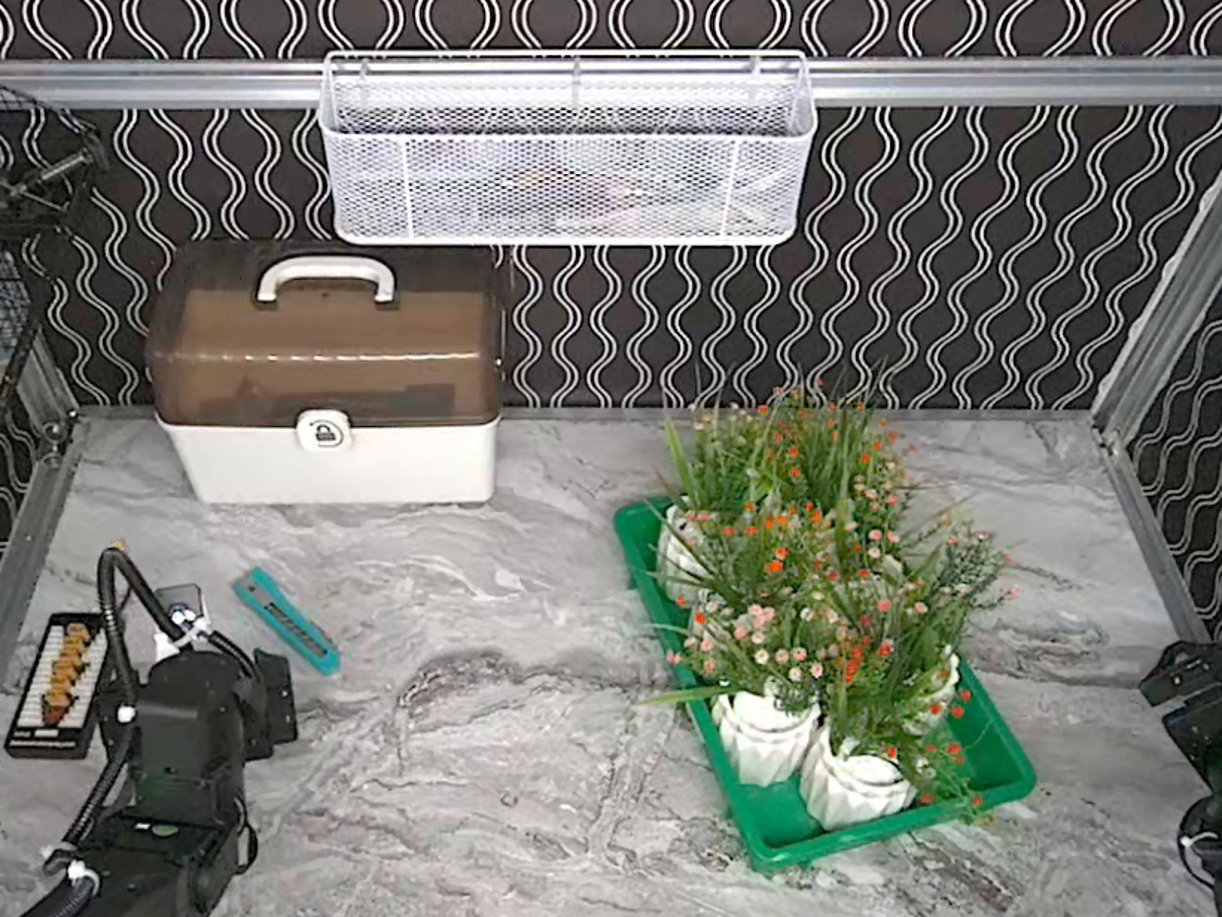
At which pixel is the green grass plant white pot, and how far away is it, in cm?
(725, 477), 100.5 cm
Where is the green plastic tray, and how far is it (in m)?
(981, 759), 0.950 m
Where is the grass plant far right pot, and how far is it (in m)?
(881, 737), 0.885 m
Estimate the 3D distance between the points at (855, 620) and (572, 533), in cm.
31.2
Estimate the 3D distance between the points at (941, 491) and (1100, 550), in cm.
16.1
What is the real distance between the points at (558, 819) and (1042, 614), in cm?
51.3
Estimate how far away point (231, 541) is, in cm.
111.9
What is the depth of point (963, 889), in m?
0.90
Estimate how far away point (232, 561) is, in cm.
110.4
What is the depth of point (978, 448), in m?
1.20
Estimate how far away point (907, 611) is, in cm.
88.7
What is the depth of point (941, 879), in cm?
90.4
